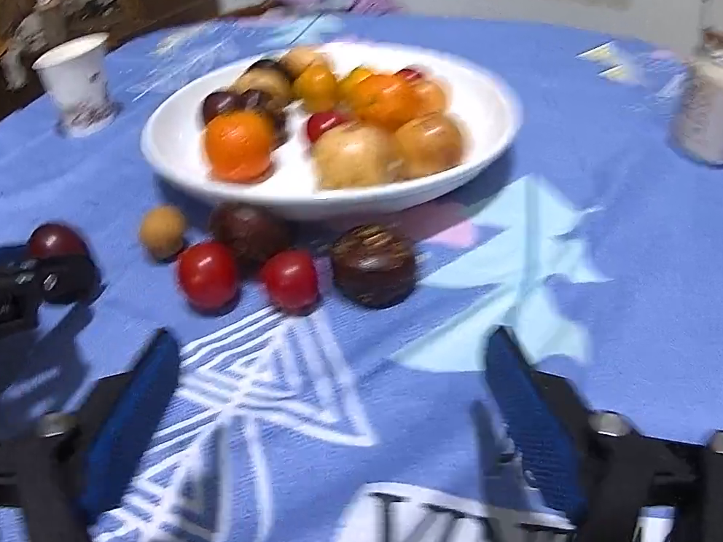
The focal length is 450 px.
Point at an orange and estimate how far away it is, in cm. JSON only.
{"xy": [236, 142], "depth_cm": 25.4}
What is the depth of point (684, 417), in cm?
12.8
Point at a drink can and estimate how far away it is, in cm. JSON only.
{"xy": [710, 122], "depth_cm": 25.8}
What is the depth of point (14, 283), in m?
0.127
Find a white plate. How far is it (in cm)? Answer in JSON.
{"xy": [483, 99], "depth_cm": 31.1}
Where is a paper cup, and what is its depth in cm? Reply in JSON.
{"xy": [70, 70], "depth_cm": 33.7}
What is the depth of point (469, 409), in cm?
15.2
